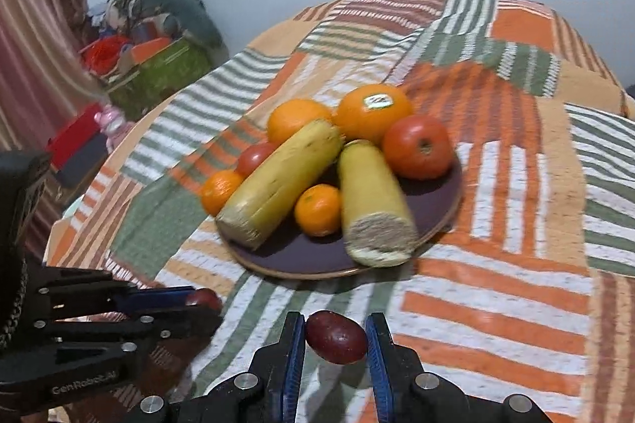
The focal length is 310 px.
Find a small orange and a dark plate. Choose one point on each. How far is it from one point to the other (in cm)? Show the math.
Small orange: pixel (317, 211), depth ~ 19.2 cm
Dark plate: pixel (289, 254), depth ~ 19.8 cm
Difference across the image ~ 3.2 cm
Depth difference = 19.8 - 19.2 = 0.6 cm
Distance = sqrt(difference across the image**2 + depth difference**2) = sqrt(3.2**2 + 0.6**2) = 3.3 cm
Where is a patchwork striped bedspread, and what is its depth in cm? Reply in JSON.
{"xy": [570, 286], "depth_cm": 14.4}
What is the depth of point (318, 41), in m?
0.43
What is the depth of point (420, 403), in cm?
7.2
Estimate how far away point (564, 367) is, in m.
0.12
